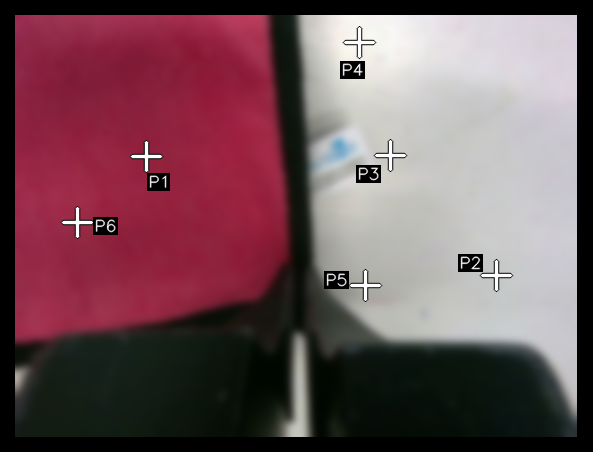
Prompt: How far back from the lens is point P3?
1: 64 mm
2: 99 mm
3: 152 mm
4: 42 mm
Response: 3

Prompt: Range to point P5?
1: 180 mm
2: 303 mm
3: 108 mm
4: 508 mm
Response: 1

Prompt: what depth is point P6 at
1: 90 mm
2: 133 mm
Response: 2

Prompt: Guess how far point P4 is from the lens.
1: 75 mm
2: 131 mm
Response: 2

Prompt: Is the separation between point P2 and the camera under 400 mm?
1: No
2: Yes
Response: 2

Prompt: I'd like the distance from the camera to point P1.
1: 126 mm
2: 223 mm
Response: 1

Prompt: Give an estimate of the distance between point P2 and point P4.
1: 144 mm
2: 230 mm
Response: 1

